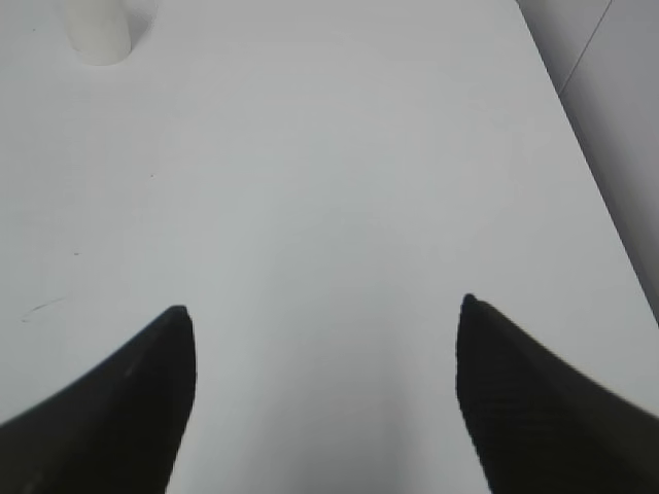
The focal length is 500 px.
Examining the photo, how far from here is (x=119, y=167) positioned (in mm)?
424

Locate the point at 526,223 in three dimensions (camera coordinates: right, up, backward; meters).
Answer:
(0.162, 0.004, -0.422)

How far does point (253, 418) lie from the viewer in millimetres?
311

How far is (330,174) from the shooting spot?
1.441ft

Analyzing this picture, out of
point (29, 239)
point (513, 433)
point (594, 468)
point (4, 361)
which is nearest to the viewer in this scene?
point (594, 468)

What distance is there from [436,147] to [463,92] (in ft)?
0.309

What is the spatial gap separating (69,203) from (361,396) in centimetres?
26.8

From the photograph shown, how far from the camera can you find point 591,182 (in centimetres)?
45.9

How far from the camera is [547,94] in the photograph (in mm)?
532

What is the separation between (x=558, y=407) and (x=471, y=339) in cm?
3.5

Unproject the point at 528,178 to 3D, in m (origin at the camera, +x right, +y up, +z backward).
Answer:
(0.176, 0.045, -0.455)

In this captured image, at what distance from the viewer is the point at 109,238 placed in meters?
0.381

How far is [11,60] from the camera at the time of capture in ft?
1.628

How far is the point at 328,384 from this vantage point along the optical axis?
327 mm

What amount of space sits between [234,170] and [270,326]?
0.151 m

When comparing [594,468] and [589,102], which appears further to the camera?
[589,102]

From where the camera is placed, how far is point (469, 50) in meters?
0.571

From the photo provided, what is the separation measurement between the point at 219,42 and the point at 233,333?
342mm

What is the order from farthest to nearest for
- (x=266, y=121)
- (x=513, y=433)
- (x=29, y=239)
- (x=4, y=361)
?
(x=266, y=121) > (x=29, y=239) > (x=4, y=361) > (x=513, y=433)

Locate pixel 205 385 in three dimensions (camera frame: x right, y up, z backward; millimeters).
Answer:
(-80, -99, -320)

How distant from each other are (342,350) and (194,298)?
0.110m

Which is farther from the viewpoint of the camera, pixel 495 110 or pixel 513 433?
pixel 495 110
